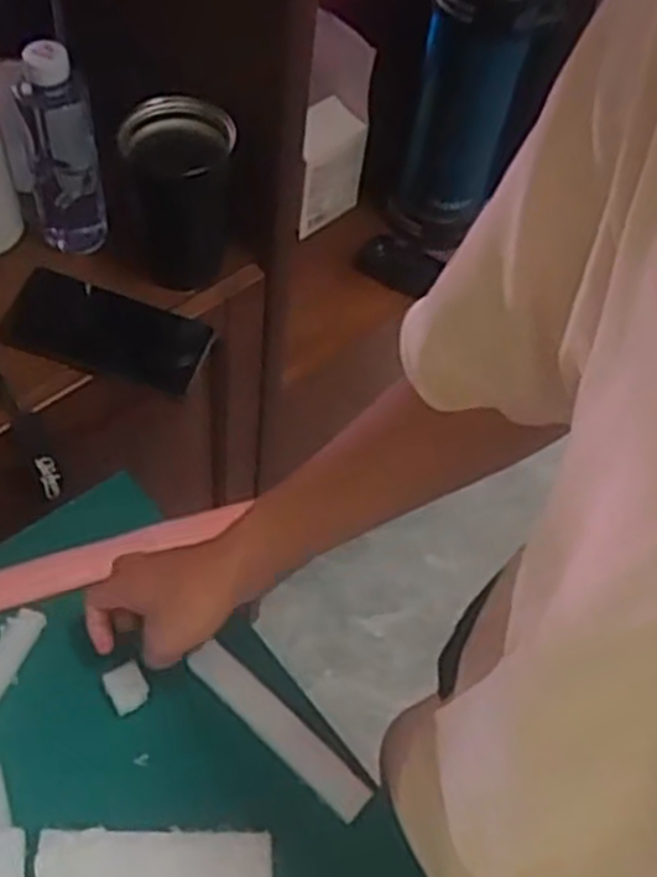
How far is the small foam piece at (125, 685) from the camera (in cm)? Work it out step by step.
Endpoints: (114, 666), (136, 712)
Actual span ≈ 3.5 cm
Span in pixels = √((136 − 114)² + (712 − 666)²) = 51 px
Focal length ≈ 930 px
Distance = focal length × actual span / span in pixels = 930 × 3.5 / 51 = 63.8 cm
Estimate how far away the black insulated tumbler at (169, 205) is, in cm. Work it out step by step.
Endpoints: (184, 95), (164, 285)
Actual span ≈ 15.4 cm
Span in pixels = √((184 − 164)² + (285 − 95)²) = 191 px
Distance = focal length × actual span / span in pixels = 930 × 15.4 / 191 = 75.0 cm
